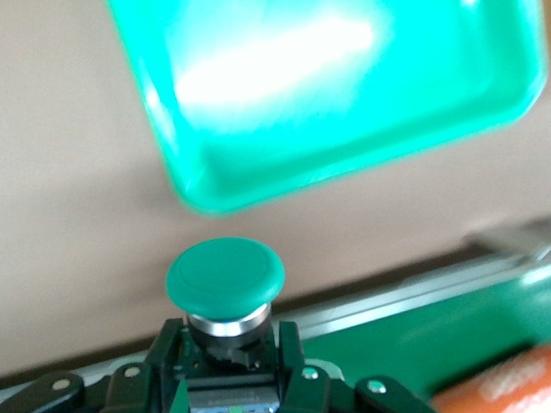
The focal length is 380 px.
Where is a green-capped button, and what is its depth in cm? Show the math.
Pixel: (223, 277)
Edges: (166, 278), (283, 278)
Size in the image = 283 - 166 = 117 px
Real size ≈ 4.1 cm
Distance = focal length * real size / size in the image = 380 * 4.1 / 117 = 13.3 cm
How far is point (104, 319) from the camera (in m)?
0.289
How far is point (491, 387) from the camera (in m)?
0.240
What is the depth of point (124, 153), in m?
0.263
